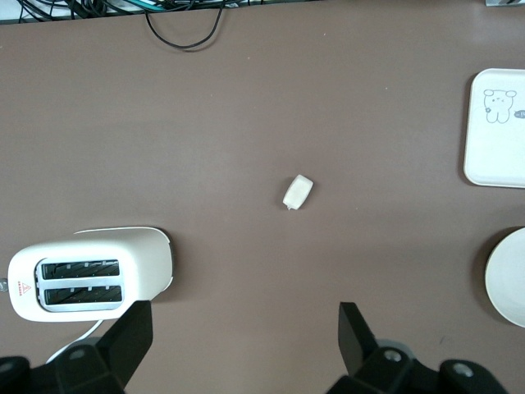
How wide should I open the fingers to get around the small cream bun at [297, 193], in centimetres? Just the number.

3.9

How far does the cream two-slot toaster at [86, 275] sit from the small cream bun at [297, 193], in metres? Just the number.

0.393

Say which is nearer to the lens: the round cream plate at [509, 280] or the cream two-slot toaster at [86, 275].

cream two-slot toaster

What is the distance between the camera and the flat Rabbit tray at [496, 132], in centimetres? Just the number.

61.0

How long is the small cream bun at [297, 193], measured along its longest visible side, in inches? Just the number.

2.7

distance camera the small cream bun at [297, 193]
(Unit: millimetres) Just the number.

597

